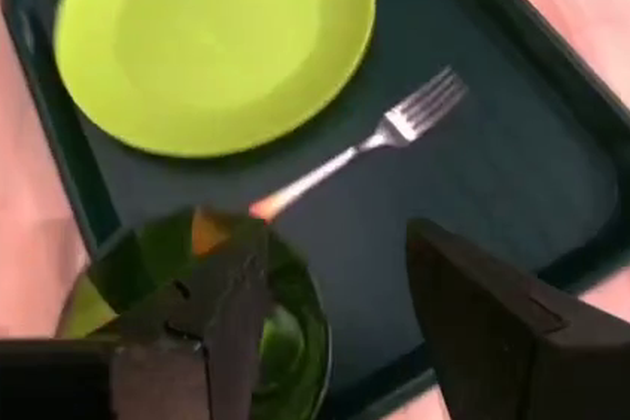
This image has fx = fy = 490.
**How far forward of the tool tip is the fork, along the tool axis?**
9.4 in

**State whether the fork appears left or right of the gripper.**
right

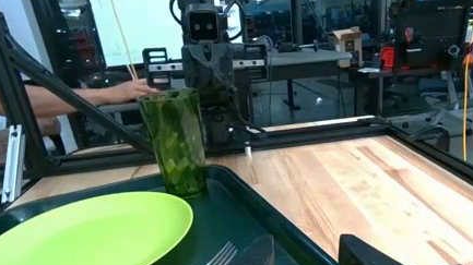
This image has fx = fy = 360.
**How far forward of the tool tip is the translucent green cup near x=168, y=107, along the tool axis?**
15.6 in

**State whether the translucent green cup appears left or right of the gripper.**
left

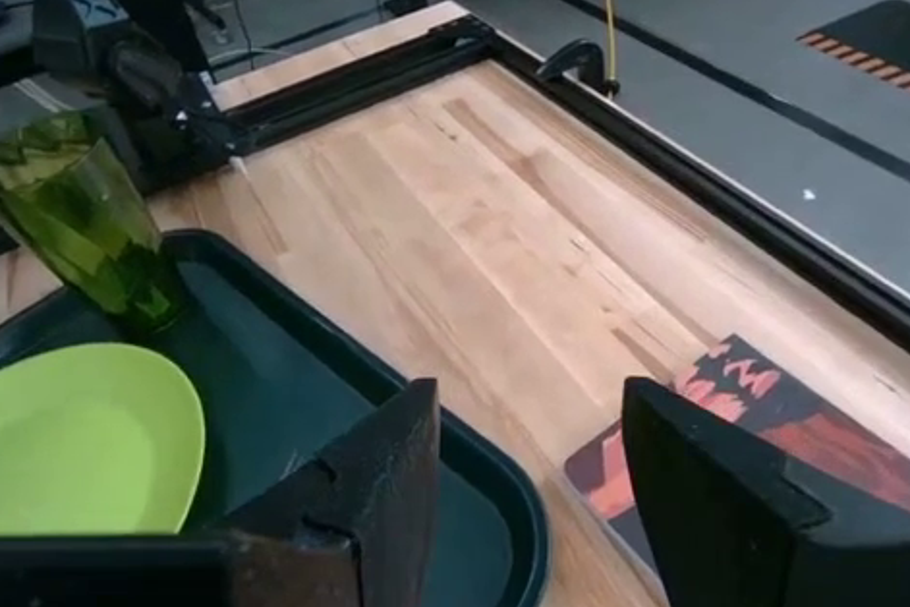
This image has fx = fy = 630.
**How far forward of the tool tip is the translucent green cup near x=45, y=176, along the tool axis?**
12.4 in

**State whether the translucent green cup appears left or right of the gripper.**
left

